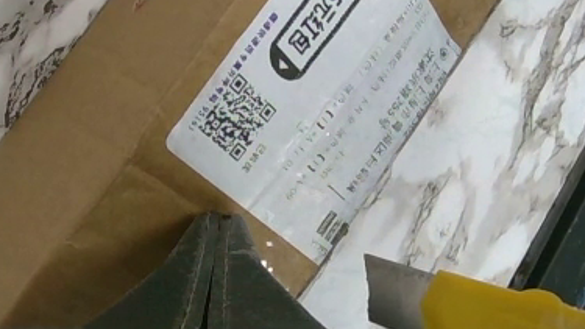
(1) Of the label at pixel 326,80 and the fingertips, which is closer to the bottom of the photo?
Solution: the fingertips
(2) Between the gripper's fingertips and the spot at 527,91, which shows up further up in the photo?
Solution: the spot at 527,91
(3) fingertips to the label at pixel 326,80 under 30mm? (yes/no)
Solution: no
